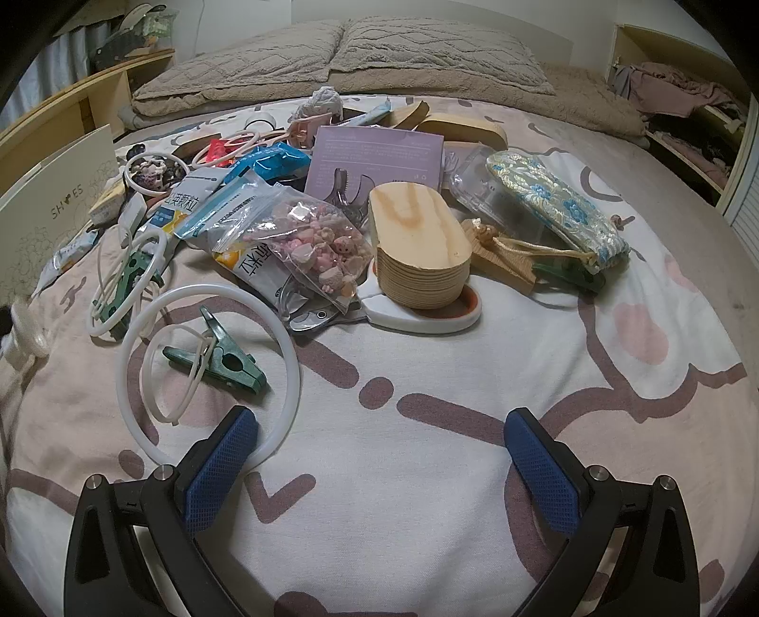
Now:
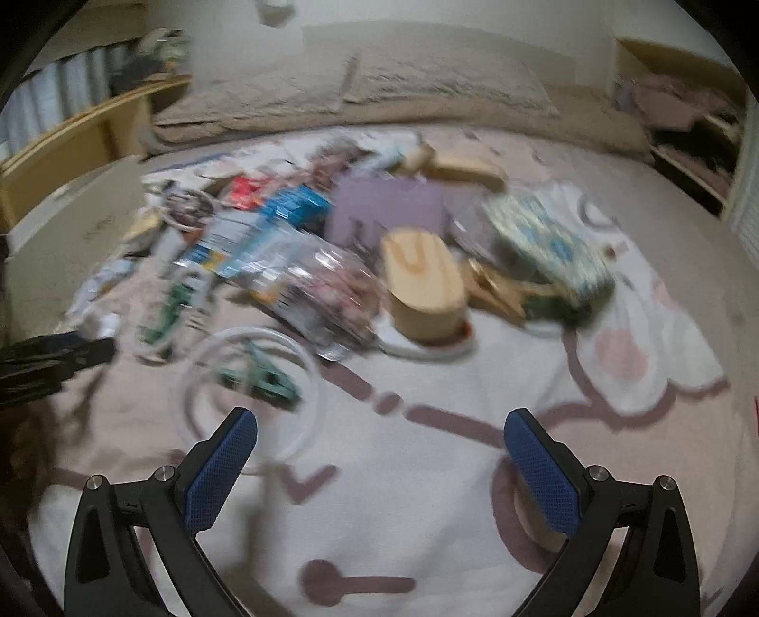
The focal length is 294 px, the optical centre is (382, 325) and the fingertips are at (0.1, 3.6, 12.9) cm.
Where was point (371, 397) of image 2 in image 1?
[355, 384]
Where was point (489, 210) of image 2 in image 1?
[492, 163]
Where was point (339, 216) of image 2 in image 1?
[320, 169]
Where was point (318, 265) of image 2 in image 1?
[292, 219]
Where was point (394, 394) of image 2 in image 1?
[384, 380]
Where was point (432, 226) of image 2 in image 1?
[426, 181]
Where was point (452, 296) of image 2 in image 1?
[454, 254]
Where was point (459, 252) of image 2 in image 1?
[457, 209]
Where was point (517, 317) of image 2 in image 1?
[528, 284]
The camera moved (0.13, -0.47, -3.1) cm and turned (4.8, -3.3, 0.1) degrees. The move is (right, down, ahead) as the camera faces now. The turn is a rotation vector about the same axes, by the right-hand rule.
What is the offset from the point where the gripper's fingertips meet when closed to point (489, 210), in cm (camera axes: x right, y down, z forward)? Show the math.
Same point in image 1: (492, 163)
Lens distortion: too large to triangulate
Estimated depth ≈ 18.5 cm
Right of the camera ≈ 7.5 cm
Down from the camera ≈ -8.1 cm
From the fingertips = (right, down, depth) - fingertips = (7.5, -8.1, 18.5) - (0.1, 3.6, 12.9) = (7.4, -11.7, 5.6) cm
If I closed now, would that point be between the fingertips? no
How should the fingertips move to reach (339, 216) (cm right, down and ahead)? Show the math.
Same point in image 1: (320, 169)
Lens distortion: too large to triangulate
Estimated depth ≈ 22.4 cm
Right of the camera ≈ -3.5 cm
Down from the camera ≈ -8.8 cm
From the fingertips = (right, down, depth) - fingertips = (-3.5, -8.8, 22.4) - (0.1, 3.6, 12.9) = (-3.6, -12.4, 9.5) cm
If I closed now, would that point be between the fingertips? no
